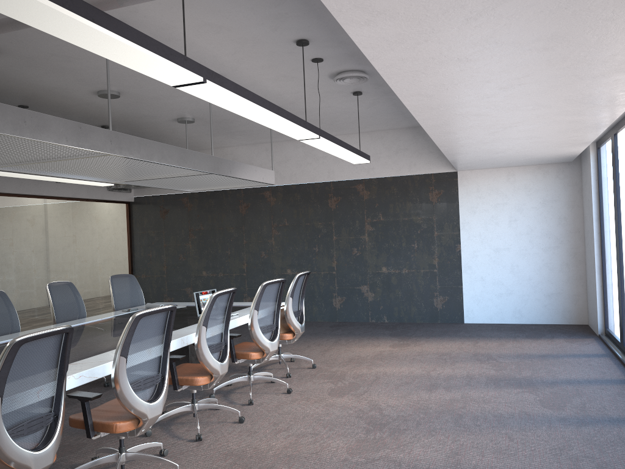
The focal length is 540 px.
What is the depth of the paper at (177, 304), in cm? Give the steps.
Edges: (144, 305), (191, 304)
True span ≈ 58.9 cm
Span in pixels = √((191 - 144)² + (305 - 304)²) = 47 px
Depth = focal length × true span / span in pixels = 540 × 58.9 / 47 = 676.7 cm
